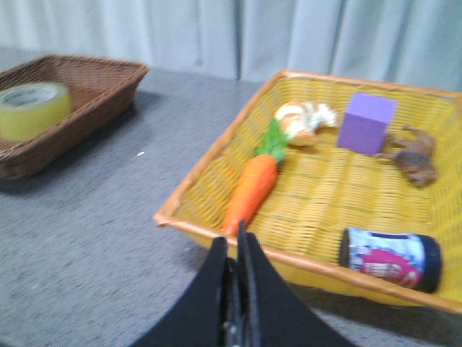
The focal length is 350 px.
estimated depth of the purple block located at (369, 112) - 48.5cm.
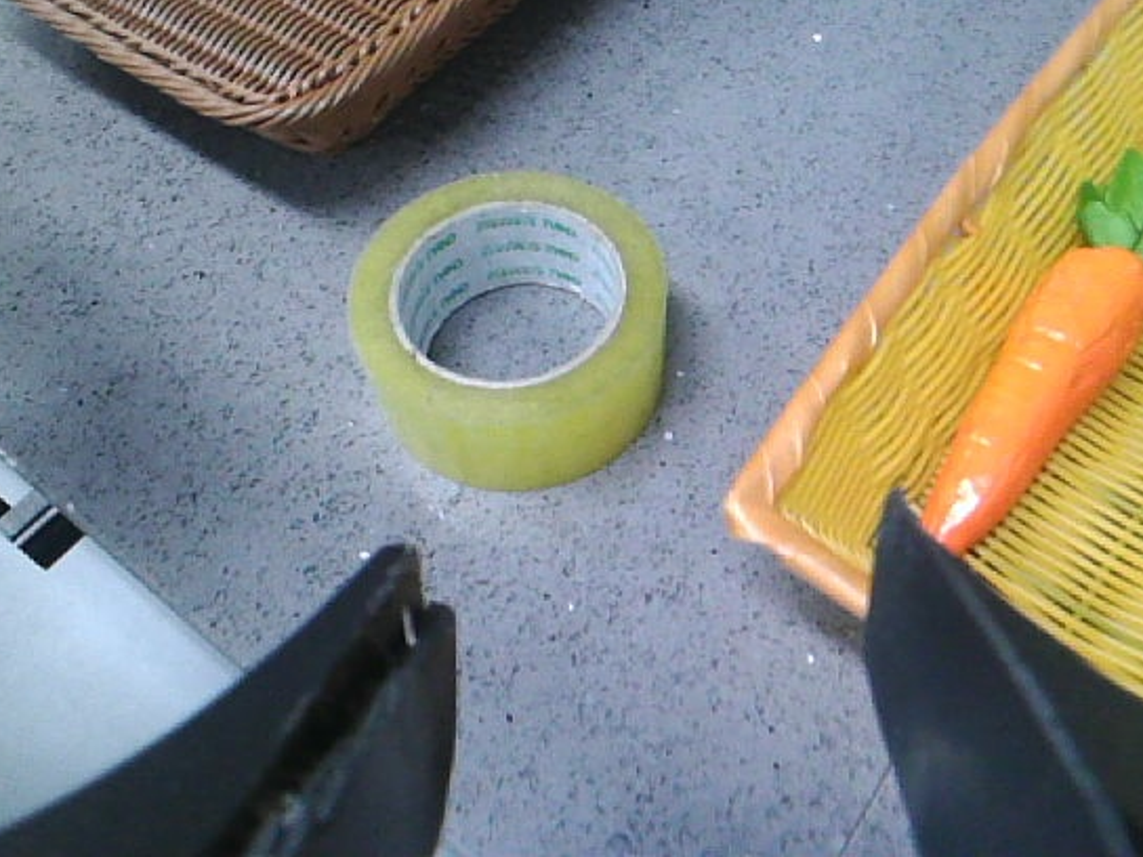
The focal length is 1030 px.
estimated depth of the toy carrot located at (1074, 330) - 35.1cm.
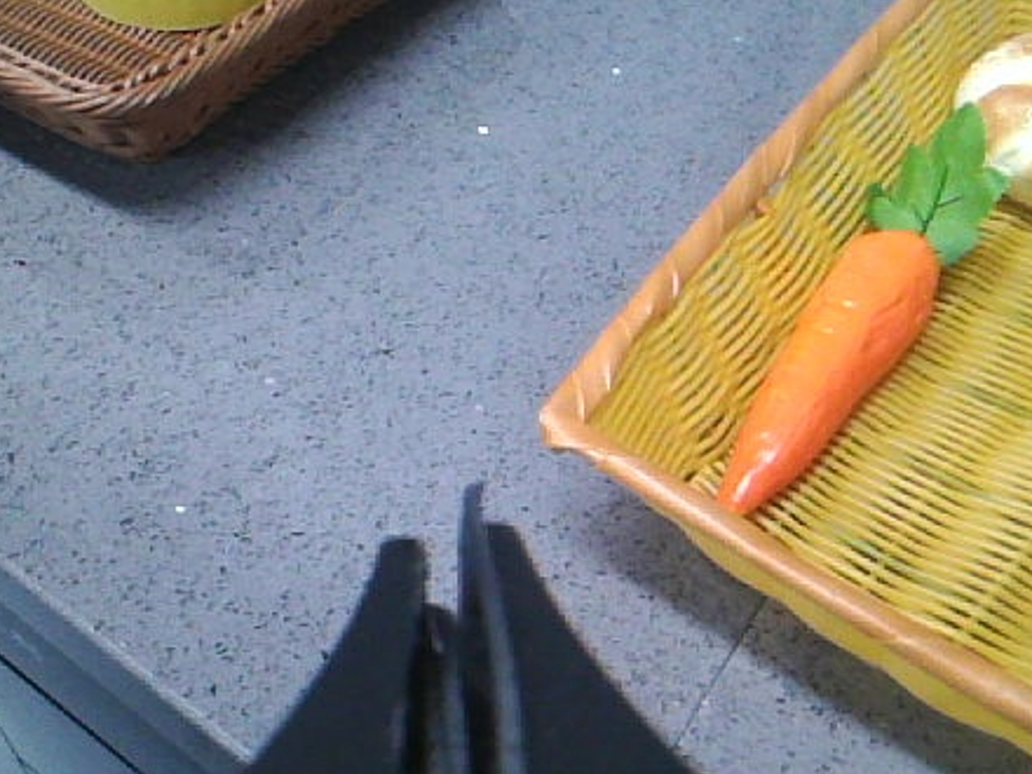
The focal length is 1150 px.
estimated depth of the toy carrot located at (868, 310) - 40.8cm.
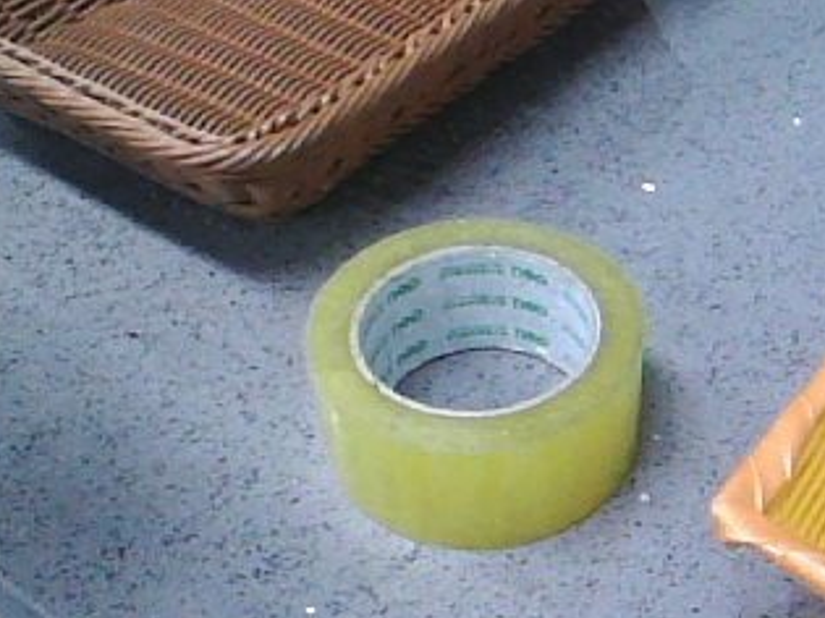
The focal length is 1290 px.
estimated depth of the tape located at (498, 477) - 39.1cm.
